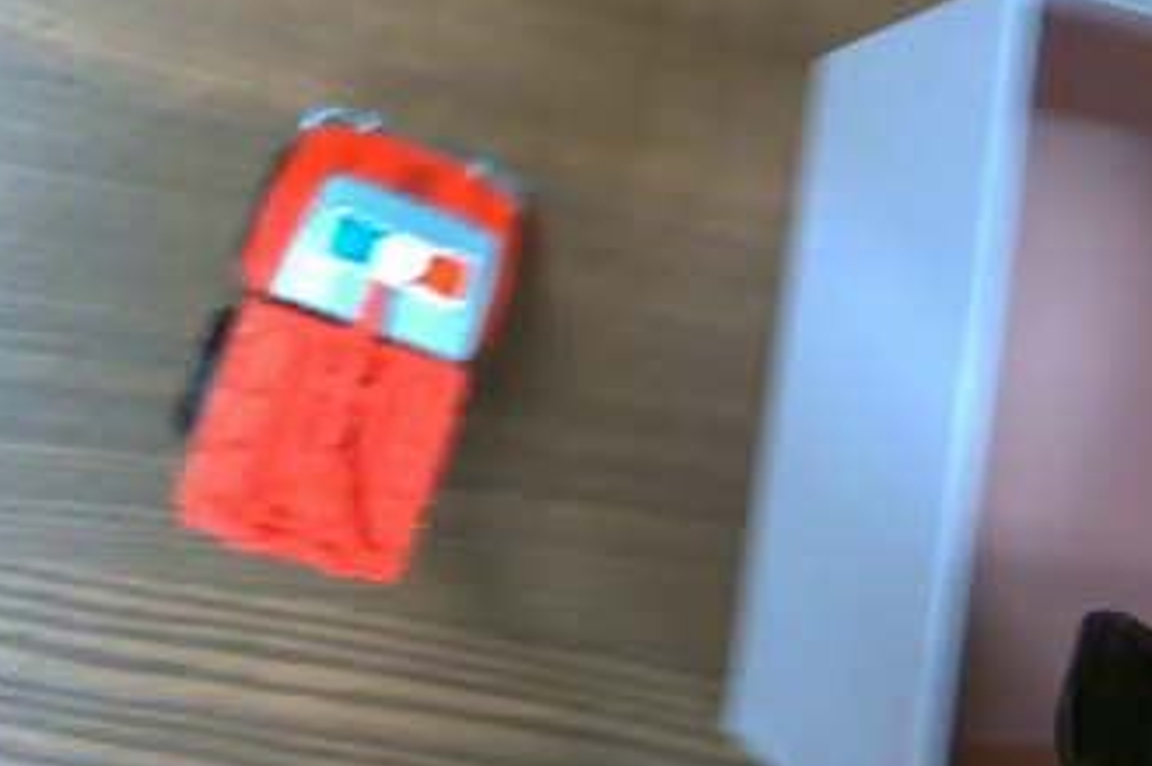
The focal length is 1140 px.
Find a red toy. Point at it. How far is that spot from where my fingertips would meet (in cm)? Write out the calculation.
Where the fingertips would meet: at (511, 667), depth ≈ 9.5 cm
Red toy: at (323, 400), depth ≈ 22.3 cm
Forward = object depth − fingertip depth = 22.3 − 9.5 = 12.8 cm
Right of the fingertips ≈ -3.8 cm
Down from the fingertips ≈ -0.7 cm
Straight-line distance = √(forward² + right² + down²) = √(12.8² + (-3.8)² + (-0.7)²) = 13.4 cm
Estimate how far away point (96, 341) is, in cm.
28.0
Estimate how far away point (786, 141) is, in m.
0.322
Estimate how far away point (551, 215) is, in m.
0.306
